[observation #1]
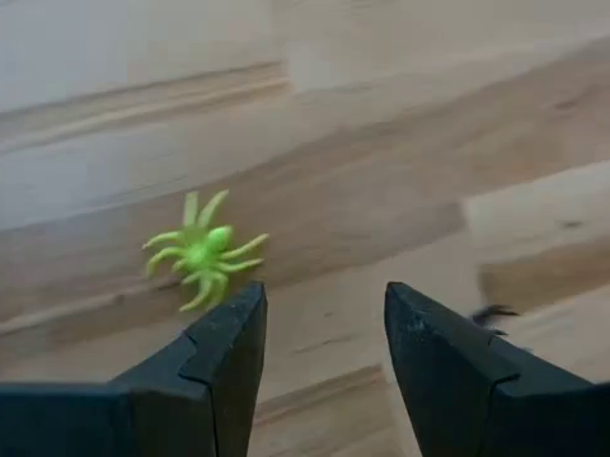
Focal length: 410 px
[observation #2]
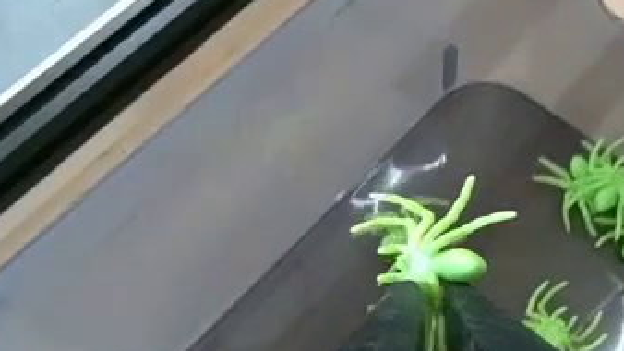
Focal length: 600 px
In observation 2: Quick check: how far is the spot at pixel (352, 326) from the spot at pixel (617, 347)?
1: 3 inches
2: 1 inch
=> 1
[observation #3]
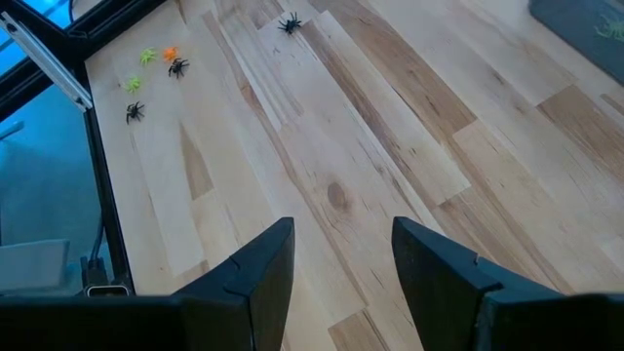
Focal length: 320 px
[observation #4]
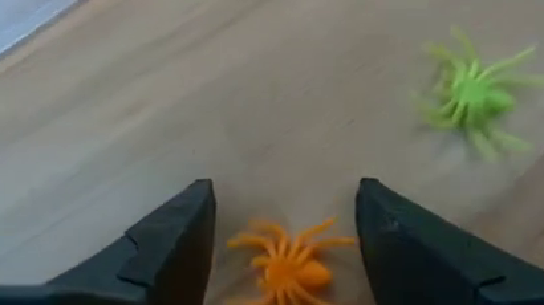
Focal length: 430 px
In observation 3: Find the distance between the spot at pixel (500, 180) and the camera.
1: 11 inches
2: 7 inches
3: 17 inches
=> 1
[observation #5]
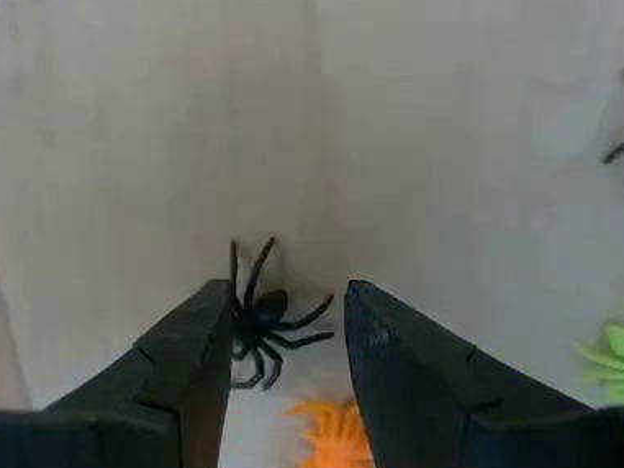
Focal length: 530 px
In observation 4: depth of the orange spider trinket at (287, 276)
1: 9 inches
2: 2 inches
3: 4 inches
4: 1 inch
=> 3
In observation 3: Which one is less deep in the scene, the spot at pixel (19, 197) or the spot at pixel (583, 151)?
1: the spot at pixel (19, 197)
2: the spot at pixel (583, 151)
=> 2
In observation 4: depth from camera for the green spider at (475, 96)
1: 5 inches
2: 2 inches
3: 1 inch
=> 1
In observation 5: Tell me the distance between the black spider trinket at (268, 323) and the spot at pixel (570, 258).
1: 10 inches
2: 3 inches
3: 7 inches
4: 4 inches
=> 2
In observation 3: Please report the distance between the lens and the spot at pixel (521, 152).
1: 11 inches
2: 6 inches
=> 1
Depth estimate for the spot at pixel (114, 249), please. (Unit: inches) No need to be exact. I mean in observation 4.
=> 3 inches
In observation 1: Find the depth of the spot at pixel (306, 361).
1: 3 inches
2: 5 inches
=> 2
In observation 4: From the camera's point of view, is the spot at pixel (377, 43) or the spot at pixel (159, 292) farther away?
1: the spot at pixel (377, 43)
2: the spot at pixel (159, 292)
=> 1
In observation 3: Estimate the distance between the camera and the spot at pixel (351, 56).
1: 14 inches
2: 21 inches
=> 1
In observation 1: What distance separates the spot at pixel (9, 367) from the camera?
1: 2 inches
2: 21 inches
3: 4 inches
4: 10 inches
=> 3
